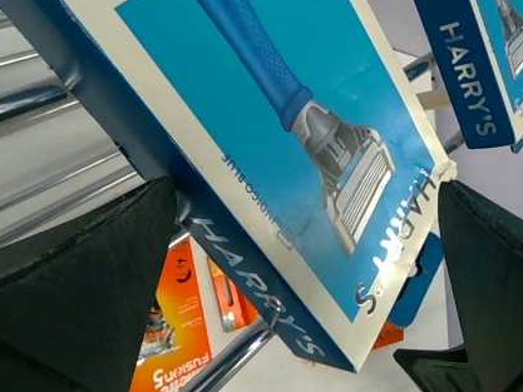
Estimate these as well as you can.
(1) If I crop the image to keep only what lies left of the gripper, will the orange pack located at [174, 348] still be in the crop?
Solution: Yes
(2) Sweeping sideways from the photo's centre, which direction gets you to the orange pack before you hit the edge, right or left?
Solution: Left
